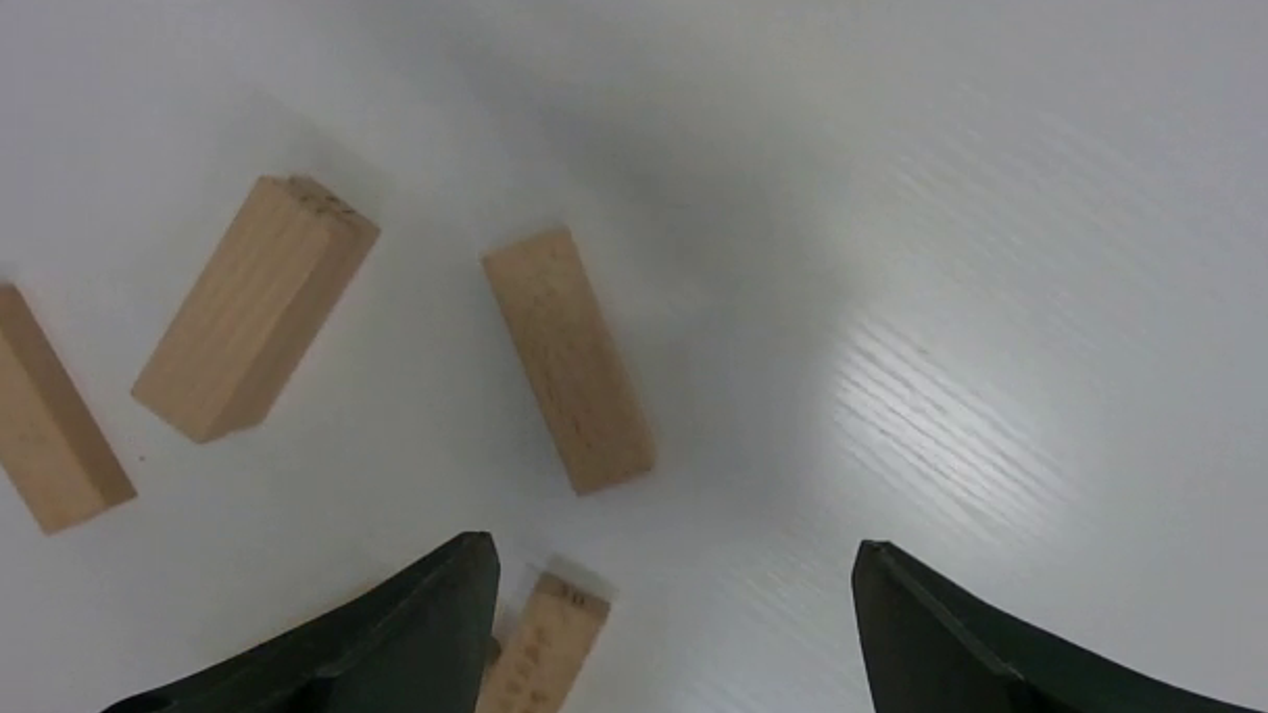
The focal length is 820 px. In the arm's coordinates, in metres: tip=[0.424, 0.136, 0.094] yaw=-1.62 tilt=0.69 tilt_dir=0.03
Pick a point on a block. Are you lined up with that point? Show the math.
Block: at (539, 282)
Spot straight below the gripper: (691, 461)
Error right in the image ≈ -0.043 m
Error up in the image ≈ 0.053 m
Image right, in the arm's axes = (cos(yaw), sin(yaw)) = (cos(-1.62), sin(-1.62)) = (-0.049, -0.999)
Image up, in the arm's axes = (-sin(yaw), cos(yaw)) = (0.999, -0.049)
Move = error right * image right + error up * image up = -0.043 * (-0.049, -0.999) + 0.053 * (0.999, -0.049) = (0.055, 0.040) m
Target = tip + move = (0.424, 0.136) + (0.055, 0.040) = (0.479, 0.176) m
Distance to move = sqrt(0.055^2 + 0.040^2) = 0.068 m
Lined up (within 0.02 m)? 0.068 >= 0.02, so no
